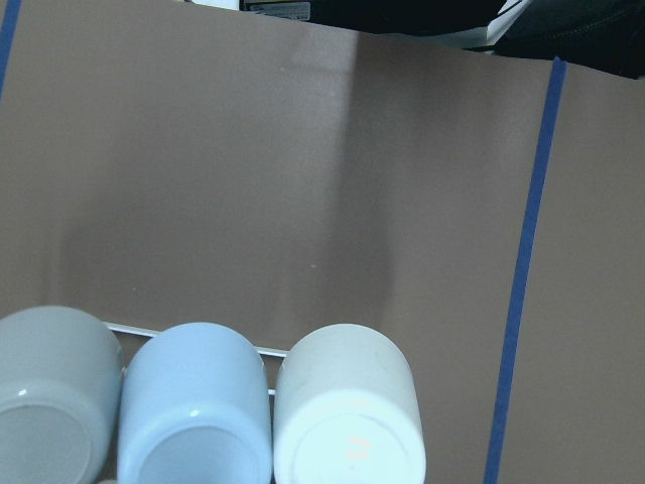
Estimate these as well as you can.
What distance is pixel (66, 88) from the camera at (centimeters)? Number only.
33.7
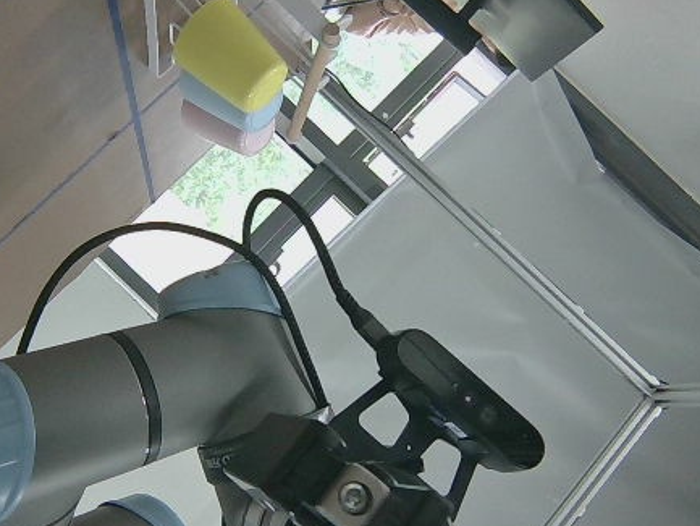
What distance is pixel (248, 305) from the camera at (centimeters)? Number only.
43.5
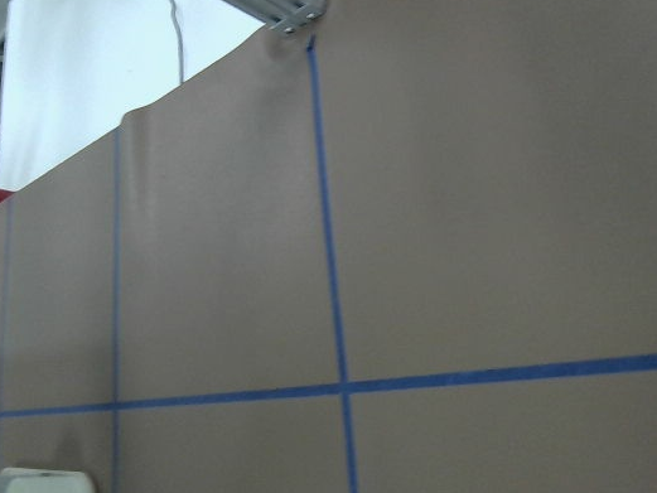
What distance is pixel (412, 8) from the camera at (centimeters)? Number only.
53.3
